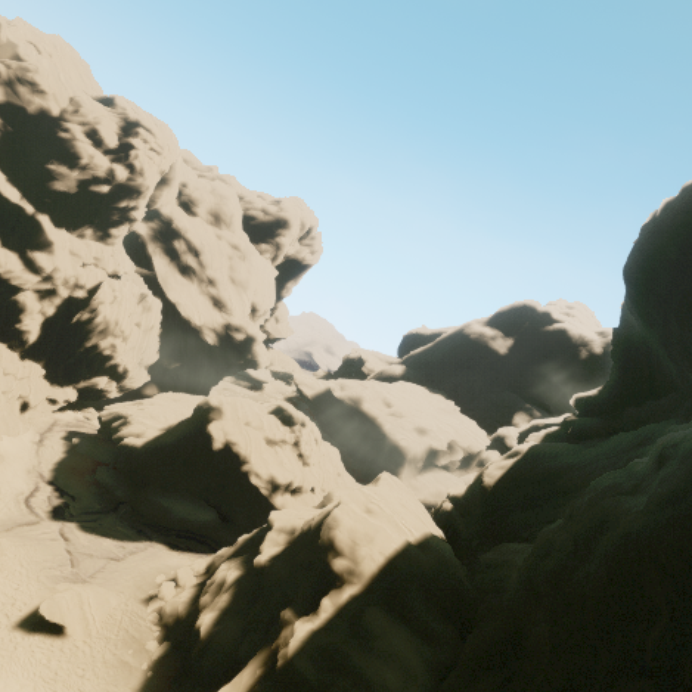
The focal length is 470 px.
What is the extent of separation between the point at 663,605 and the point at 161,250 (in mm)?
82524

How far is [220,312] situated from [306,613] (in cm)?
6307

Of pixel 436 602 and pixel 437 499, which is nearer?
pixel 436 602

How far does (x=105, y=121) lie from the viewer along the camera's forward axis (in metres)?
60.1

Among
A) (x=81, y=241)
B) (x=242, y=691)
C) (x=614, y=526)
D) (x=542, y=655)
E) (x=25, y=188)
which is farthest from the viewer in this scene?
(x=81, y=241)

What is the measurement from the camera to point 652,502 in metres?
13.1

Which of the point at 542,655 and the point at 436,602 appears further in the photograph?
the point at 436,602

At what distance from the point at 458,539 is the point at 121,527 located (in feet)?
89.8

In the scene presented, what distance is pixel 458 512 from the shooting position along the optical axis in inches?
1618

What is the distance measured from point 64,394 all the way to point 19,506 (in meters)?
23.3

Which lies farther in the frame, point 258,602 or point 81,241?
point 81,241

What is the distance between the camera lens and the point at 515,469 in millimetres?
36397

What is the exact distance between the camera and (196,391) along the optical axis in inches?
3107

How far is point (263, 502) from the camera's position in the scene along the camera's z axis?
42124mm

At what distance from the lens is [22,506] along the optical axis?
3622 cm

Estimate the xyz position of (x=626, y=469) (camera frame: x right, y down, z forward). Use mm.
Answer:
(11543, 5129, 18775)

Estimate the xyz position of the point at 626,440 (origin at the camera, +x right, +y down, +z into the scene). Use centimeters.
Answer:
(2035, 691, 3317)

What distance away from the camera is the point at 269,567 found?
1112 inches

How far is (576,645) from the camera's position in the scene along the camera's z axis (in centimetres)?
1549

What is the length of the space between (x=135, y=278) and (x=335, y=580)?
6271cm

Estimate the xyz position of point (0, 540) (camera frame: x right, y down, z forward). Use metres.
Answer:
(-21.92, 12.49, 30.62)

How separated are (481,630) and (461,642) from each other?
287cm

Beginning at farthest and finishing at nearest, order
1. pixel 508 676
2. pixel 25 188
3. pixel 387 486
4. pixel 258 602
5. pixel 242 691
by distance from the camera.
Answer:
pixel 25 188, pixel 387 486, pixel 258 602, pixel 242 691, pixel 508 676
